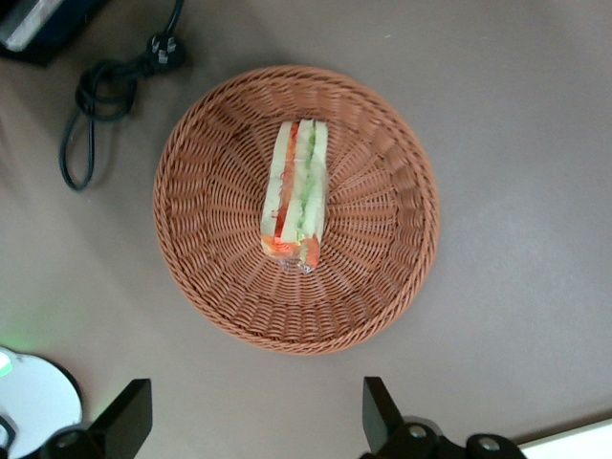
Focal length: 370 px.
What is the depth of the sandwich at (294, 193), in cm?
32.6
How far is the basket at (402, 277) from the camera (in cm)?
36.9
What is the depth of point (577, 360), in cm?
41.0
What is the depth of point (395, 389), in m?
0.456
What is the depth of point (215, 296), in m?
0.424
